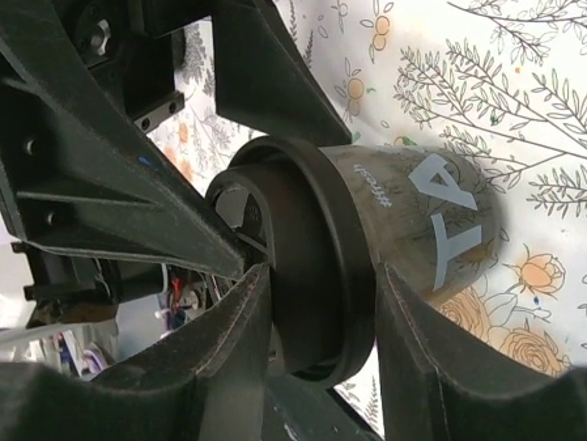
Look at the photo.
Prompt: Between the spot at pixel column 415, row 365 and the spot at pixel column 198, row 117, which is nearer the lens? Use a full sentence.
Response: In the comparison between the spot at pixel column 198, row 117 and the spot at pixel column 415, row 365, the closer to the camera is the spot at pixel column 415, row 365.

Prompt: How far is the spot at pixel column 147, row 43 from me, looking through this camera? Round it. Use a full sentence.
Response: From the lens, the spot at pixel column 147, row 43 is about 9 in away.

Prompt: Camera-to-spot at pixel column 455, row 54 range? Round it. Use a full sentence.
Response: The camera sees the spot at pixel column 455, row 54 at a depth of 8 in.

